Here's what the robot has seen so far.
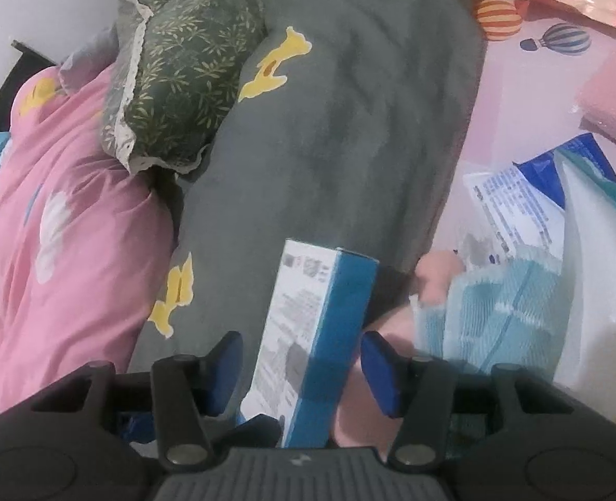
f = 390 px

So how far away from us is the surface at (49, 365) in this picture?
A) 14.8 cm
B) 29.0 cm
B) 29.0 cm
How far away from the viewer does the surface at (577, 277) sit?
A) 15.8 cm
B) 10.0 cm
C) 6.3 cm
B) 10.0 cm
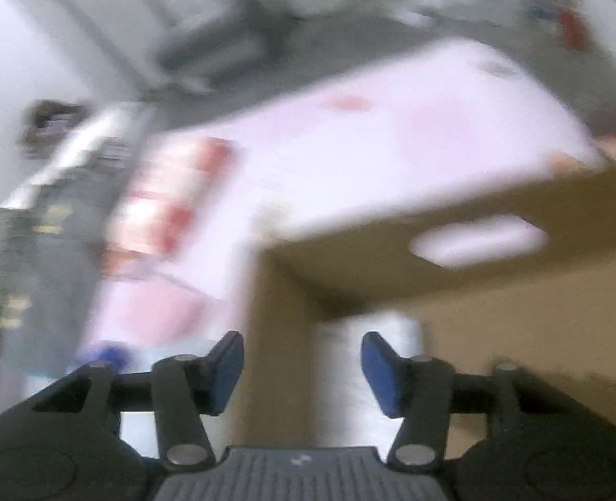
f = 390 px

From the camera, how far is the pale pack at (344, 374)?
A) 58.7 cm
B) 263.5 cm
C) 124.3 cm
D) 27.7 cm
D) 27.7 cm
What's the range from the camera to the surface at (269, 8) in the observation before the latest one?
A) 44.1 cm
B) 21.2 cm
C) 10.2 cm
A) 44.1 cm
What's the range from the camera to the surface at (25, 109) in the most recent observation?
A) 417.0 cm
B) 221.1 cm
B) 221.1 cm
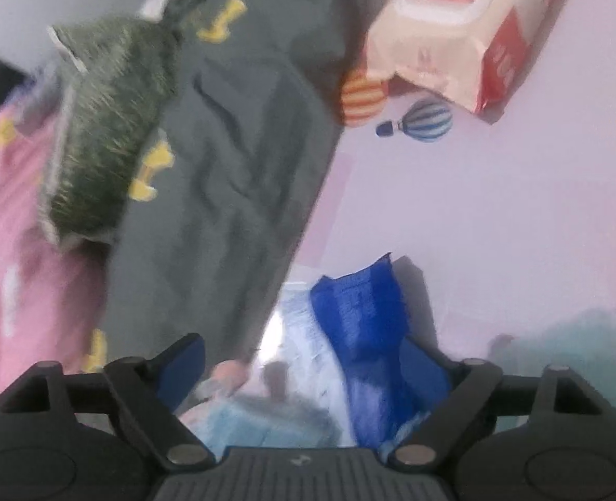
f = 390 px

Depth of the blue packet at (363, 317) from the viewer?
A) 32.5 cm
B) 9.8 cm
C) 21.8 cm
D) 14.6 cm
C) 21.8 cm
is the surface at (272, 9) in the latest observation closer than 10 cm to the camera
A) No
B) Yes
A) No
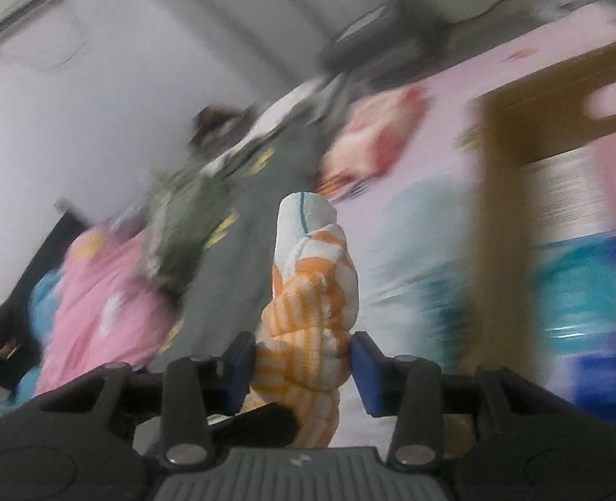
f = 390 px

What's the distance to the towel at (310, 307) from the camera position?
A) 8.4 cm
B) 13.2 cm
B) 13.2 cm
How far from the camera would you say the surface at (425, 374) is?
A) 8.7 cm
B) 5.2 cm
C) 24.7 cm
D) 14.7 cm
A) 8.7 cm
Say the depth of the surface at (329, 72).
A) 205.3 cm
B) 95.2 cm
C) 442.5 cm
A) 205.3 cm
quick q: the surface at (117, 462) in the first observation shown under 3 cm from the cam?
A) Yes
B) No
B) No
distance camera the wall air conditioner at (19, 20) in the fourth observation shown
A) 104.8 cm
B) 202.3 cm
B) 202.3 cm
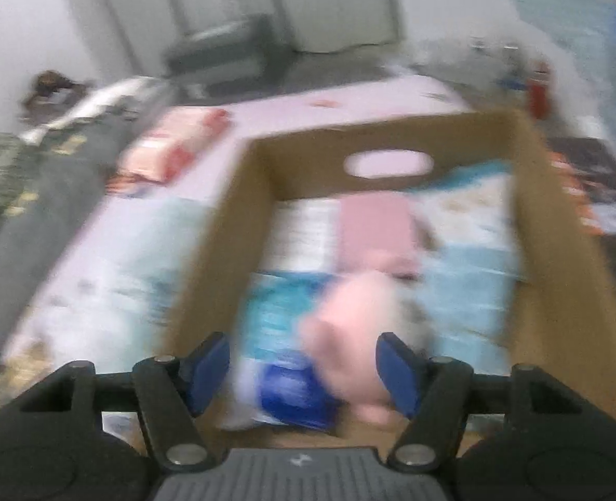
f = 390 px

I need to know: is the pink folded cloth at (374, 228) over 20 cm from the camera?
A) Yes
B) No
A) Yes
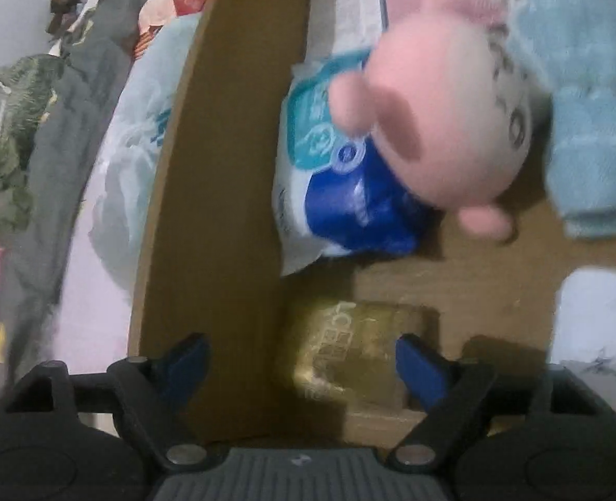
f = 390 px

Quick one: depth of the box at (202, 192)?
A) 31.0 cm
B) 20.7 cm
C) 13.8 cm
B) 20.7 cm
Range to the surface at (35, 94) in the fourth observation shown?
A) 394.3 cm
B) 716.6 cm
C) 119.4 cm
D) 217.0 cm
D) 217.0 cm
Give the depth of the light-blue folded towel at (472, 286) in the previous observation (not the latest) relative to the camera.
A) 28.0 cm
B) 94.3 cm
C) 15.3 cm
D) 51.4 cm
A) 28.0 cm
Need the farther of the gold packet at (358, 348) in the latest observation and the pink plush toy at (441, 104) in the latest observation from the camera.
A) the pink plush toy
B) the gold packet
B) the gold packet
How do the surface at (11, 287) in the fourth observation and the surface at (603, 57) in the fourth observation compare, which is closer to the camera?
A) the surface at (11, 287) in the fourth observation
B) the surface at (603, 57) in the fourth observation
B) the surface at (603, 57) in the fourth observation
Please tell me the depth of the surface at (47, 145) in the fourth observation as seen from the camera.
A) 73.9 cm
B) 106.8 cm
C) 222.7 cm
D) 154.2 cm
C) 222.7 cm
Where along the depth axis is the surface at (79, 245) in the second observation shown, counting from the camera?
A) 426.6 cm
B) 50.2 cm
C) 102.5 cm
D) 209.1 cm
B) 50.2 cm
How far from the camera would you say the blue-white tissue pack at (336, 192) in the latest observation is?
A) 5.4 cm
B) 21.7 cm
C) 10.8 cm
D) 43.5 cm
B) 21.7 cm
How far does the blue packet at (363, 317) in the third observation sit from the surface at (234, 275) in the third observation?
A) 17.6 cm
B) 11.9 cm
B) 11.9 cm
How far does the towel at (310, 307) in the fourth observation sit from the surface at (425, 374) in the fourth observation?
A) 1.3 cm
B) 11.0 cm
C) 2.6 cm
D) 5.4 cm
D) 5.4 cm
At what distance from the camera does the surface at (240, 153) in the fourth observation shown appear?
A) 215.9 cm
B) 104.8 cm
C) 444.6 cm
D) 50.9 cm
B) 104.8 cm
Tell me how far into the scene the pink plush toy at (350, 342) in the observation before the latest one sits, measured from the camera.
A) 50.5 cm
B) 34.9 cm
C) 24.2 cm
C) 24.2 cm
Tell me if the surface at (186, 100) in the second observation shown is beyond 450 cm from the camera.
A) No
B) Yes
A) No
